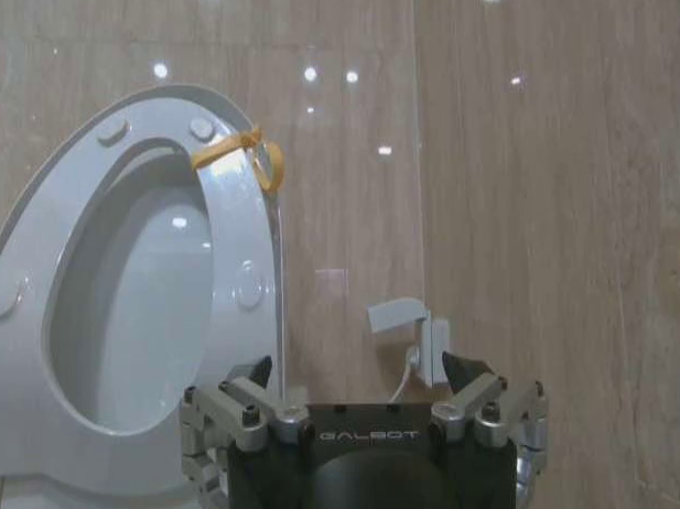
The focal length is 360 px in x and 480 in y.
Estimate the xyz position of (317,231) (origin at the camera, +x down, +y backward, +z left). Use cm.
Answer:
(-3.4, -71.8, 4.4)

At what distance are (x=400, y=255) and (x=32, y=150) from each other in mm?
761

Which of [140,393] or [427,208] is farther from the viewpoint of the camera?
[427,208]

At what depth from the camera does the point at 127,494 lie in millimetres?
435

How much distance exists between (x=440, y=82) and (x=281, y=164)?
13.45 inches

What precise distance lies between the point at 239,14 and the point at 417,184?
491mm

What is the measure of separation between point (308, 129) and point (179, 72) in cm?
29.8

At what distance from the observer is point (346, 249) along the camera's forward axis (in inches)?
28.13

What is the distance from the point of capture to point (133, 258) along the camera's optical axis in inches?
21.06

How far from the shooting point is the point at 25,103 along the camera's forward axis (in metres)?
0.740

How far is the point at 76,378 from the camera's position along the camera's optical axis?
459mm

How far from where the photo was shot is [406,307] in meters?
0.683

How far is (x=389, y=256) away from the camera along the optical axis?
0.714m

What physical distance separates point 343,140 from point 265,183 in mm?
306

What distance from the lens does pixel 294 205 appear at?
2.389 feet

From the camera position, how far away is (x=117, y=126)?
51.4 centimetres

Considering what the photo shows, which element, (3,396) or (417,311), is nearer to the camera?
(3,396)

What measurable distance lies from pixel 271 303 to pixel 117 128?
1.023 ft

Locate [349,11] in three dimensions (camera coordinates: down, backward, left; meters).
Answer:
(-0.417, -0.811, -0.023)

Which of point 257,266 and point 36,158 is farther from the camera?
point 36,158

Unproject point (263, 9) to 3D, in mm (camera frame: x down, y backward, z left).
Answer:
(-417, -808, 172)
